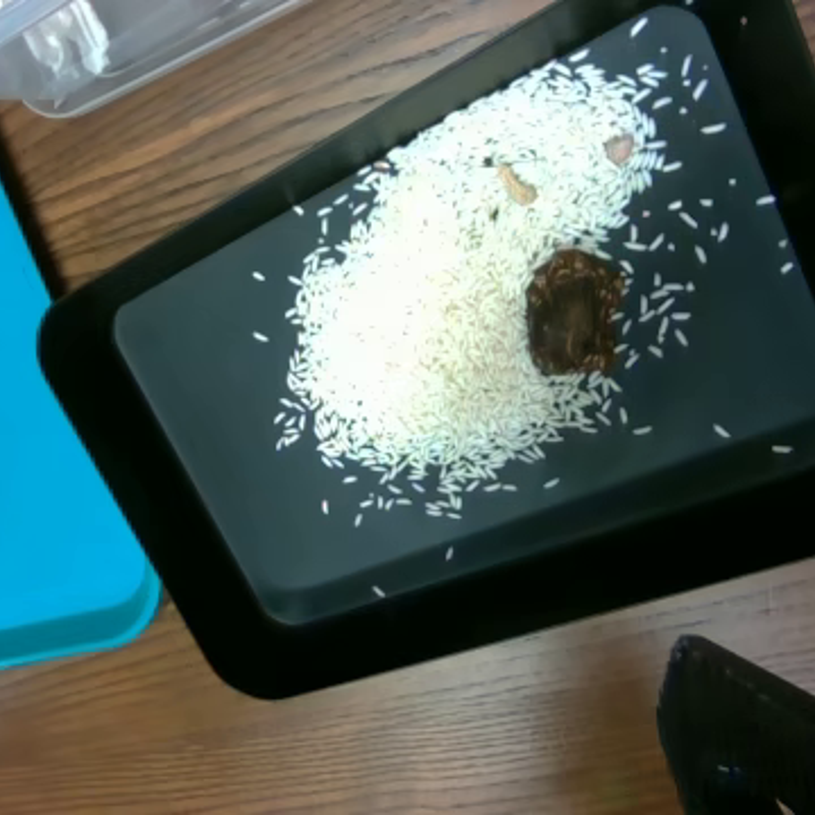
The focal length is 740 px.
1. What's the left-right separation from the fingertips to the black tray @ 682,508? I need it in cm.
13.9 cm right
2. I'm trying to aim at the brown scrap @ 576,290 — tell me the sideways and up/down shift. I need it in cm.
9.3 cm right / 0.1 cm up
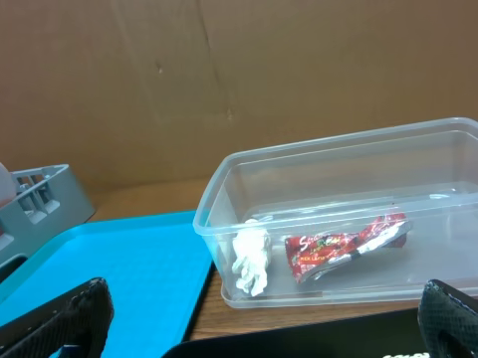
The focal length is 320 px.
3. What's the left-right separation from the fingertips to the red wrapper @ 319,253? I need it in cm.
4.9 cm right
